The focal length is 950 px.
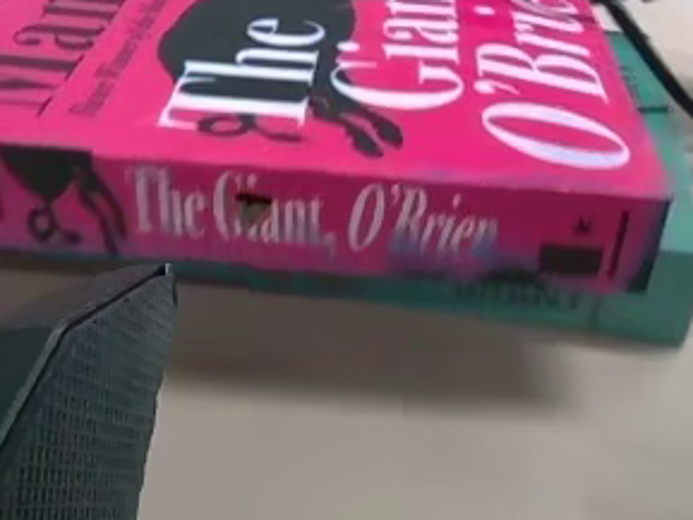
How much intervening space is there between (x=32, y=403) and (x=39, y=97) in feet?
0.603

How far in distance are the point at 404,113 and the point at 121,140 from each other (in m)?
0.071

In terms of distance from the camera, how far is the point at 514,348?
0.264m

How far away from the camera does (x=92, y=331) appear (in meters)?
0.082

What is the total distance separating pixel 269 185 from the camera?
8.63 inches

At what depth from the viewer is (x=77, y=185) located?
22.4cm

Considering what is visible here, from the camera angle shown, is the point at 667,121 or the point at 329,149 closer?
the point at 329,149

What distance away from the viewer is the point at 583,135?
23.9 cm

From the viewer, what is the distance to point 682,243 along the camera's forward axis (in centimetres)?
25.4

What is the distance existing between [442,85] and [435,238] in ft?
0.181

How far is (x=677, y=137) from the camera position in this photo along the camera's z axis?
31.1cm

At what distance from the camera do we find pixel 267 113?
0.782 feet

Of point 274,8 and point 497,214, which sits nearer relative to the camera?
point 497,214

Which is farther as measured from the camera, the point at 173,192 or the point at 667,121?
the point at 667,121

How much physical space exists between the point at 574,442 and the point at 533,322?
4.7cm

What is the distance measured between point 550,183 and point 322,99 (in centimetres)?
6.5

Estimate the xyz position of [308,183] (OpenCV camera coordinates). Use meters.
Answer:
(-0.008, -0.018, 0.218)

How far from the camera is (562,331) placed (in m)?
0.271

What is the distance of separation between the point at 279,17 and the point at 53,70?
73 mm

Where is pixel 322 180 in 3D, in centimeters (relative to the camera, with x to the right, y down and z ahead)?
(-0.5, -1.8, 21.8)

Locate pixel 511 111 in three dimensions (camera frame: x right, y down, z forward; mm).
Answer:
(44, -40, 248)
